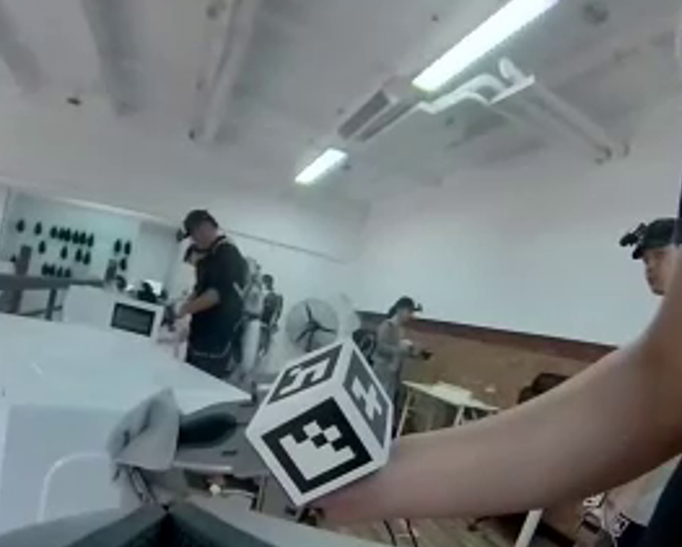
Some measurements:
The distance from the camera to the spot at pixel (x=423, y=314) is 470cm.
The spot at pixel (x=130, y=177) has a depth from the camera of 456cm.
A straight line from the spot at pixel (x=180, y=68) to the spot at pixel (x=190, y=467) would be 458cm long.
Of the spot at pixel (x=462, y=242) and the spot at pixel (x=364, y=382), the camera is farther from the spot at pixel (x=462, y=242).
From the lens, the spot at pixel (x=79, y=146) is about 424cm away.
From the lens, the spot at pixel (x=180, y=68) is about 383cm away.
The distance between the lens and the spot at pixel (x=190, y=467) is 25cm.
